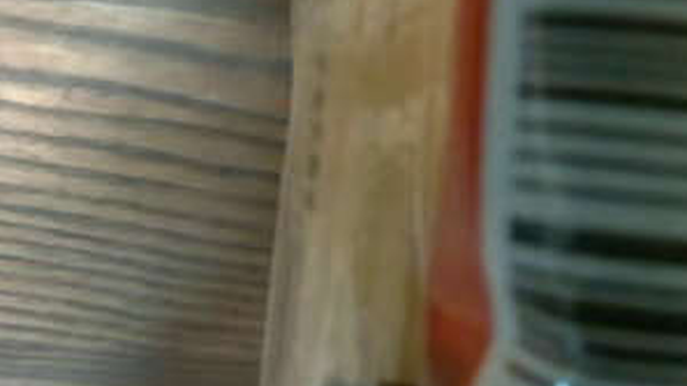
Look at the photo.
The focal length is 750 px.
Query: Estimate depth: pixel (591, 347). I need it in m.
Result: The camera is 0.048 m from pixel (591, 347).
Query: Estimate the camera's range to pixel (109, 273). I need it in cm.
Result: About 16.7 cm.
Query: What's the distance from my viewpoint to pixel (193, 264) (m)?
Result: It's 0.166 m away.
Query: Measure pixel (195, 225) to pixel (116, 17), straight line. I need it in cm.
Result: About 4.4 cm.
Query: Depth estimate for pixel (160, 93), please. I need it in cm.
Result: That's 15.6 cm.
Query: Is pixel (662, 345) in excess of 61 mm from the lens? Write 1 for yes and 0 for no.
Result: 0
